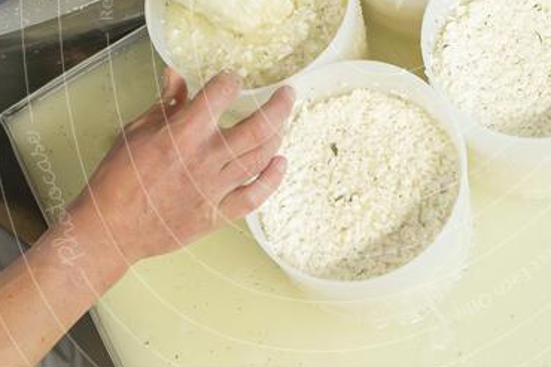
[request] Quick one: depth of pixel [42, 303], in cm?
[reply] Roughly 103.0 cm from the viewpoint.
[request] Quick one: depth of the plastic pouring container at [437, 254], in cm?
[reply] Roughly 105.0 cm from the viewpoint.
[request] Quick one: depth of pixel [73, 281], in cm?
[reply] Roughly 104.0 cm from the viewpoint.
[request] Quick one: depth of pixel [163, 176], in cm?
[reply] Roughly 105.6 cm from the viewpoint.
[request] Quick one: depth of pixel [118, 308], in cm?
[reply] Roughly 112.9 cm from the viewpoint.
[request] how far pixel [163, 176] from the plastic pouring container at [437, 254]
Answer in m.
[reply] It comes to 0.195 m.
